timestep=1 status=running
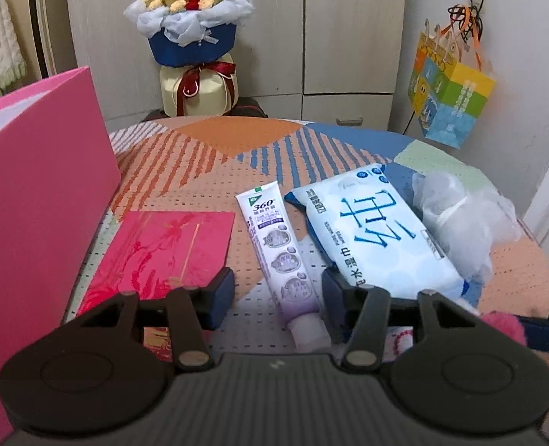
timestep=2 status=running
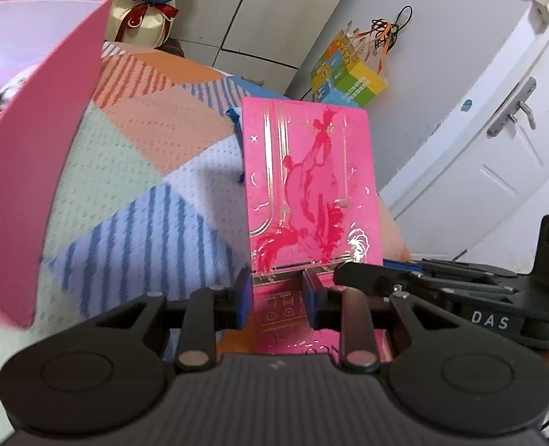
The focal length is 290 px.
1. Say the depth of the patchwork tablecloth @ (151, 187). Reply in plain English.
Its depth is about 8.6 inches.
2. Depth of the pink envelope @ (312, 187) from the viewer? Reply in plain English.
Approximately 6.6 inches.
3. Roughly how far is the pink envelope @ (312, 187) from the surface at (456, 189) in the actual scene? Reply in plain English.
Looks like 32.3 inches.
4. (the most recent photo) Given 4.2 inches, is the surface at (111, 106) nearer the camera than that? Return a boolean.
False
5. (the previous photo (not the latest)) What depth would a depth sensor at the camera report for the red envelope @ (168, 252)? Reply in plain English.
That's 6.9 inches.
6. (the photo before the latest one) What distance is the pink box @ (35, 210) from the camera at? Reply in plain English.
Depth: 4.7 inches.
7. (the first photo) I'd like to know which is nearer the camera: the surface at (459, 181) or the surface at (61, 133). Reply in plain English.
The surface at (61, 133).
